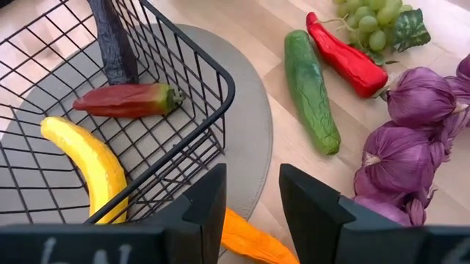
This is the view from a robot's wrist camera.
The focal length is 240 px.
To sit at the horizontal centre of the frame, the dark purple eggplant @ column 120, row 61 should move right.
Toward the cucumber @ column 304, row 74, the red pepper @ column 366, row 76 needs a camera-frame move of 65 mm to the left, 4 mm up and 7 mm forward.
